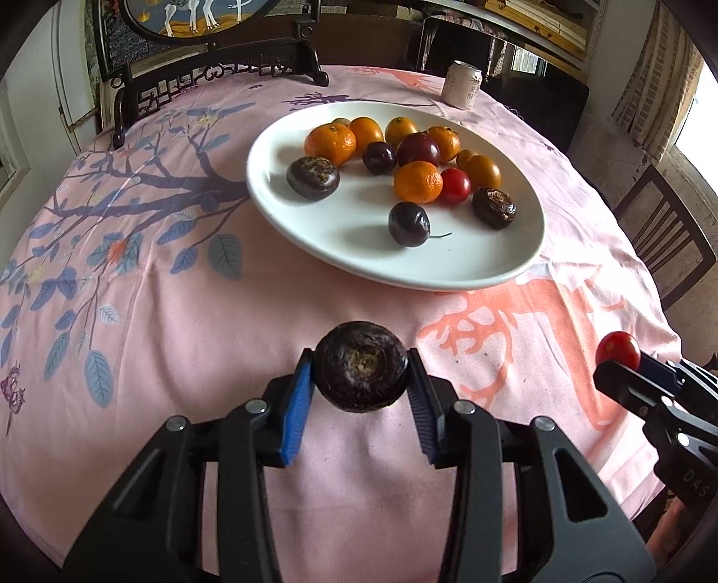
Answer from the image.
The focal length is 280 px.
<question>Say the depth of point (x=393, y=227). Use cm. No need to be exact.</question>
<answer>17 centimetres</answer>
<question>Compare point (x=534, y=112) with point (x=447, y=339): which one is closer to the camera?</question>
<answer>Point (x=447, y=339)</answer>
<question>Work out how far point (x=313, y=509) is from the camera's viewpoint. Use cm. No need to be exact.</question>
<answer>10 centimetres</answer>
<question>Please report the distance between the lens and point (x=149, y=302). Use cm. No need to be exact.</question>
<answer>14 centimetres</answer>
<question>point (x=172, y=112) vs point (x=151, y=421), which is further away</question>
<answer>Point (x=172, y=112)</answer>
